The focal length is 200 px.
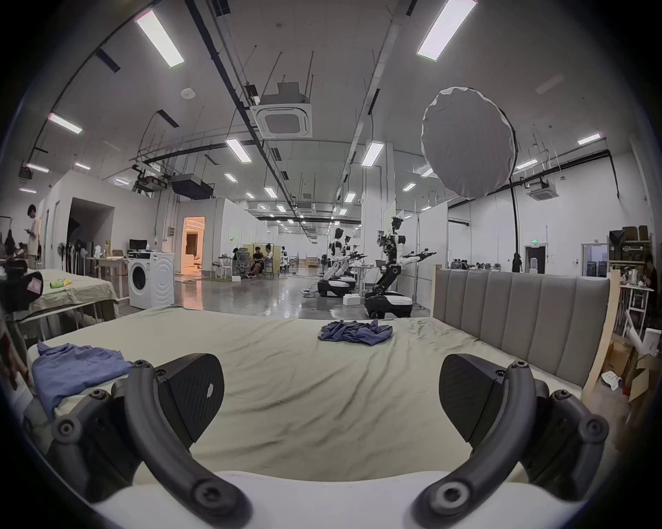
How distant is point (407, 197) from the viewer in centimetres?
862.5

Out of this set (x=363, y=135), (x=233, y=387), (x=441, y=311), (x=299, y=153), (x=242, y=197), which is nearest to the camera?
(x=233, y=387)

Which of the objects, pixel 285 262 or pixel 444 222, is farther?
pixel 285 262

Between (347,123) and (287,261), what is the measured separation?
218.08 inches

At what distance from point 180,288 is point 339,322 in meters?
5.022

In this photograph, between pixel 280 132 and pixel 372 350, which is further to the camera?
pixel 280 132

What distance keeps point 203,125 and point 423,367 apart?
25.447ft

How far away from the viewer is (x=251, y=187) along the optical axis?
792.7 centimetres

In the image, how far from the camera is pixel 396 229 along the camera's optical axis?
2878mm

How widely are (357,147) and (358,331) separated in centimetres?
748.6

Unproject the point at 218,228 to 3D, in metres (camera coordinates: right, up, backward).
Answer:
(-4.264, 1.381, -6.572)

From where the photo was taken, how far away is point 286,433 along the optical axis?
0.306 m

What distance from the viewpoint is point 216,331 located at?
0.821 m

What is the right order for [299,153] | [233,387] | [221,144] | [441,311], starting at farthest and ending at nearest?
[299,153] → [221,144] → [441,311] → [233,387]

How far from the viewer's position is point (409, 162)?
23.029 ft

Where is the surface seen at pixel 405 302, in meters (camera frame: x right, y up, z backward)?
(1.071, -0.548, -2.674)

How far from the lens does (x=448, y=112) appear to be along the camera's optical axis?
0.938 m

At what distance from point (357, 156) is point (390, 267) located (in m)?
5.871

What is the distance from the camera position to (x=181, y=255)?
6.279 metres

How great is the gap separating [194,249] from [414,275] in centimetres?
771.8

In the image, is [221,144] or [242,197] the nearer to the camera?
[221,144]

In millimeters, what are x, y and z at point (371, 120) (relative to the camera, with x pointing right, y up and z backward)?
(1274, 4565, -5021)

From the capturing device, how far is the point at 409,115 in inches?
173.35
